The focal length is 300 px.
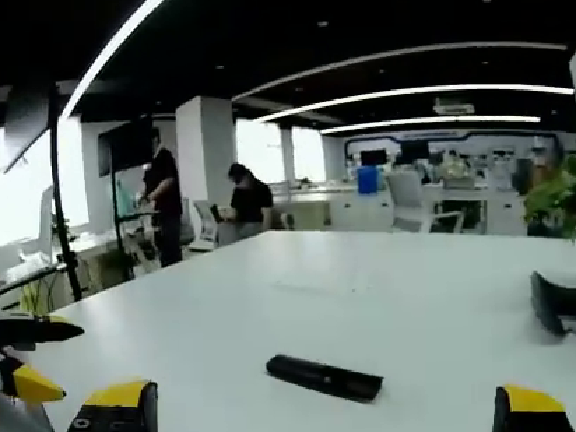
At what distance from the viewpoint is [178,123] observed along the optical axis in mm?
4213

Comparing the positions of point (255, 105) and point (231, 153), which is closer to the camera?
point (231, 153)

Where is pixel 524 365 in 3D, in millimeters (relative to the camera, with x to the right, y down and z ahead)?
(293, 182, 244)

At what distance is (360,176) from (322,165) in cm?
218.2

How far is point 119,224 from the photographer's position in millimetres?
1909

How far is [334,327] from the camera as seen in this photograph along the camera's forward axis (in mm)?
449

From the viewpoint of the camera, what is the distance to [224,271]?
83.1 cm

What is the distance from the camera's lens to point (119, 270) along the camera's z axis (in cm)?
226.8

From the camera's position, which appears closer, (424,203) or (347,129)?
(424,203)

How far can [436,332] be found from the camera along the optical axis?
0.379 metres

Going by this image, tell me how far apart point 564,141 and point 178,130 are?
245.21 inches

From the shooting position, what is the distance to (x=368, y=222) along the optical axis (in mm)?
2678

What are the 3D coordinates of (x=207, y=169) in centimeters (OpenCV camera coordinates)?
(-114.0, -66.0, 405.2)

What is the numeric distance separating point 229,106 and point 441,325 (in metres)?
4.534

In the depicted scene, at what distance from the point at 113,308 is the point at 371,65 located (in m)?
4.145

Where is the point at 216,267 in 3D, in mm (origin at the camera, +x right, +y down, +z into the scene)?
(-222, 155, 879)

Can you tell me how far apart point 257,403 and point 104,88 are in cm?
420.0

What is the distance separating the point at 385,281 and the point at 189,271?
1.899ft

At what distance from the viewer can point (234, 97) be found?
14.214 feet

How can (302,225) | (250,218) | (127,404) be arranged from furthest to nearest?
(302,225), (250,218), (127,404)

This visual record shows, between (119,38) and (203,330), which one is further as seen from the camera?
(119,38)

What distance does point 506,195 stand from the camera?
201.4cm

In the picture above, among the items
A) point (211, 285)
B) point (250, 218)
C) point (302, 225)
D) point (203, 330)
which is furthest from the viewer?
point (302, 225)
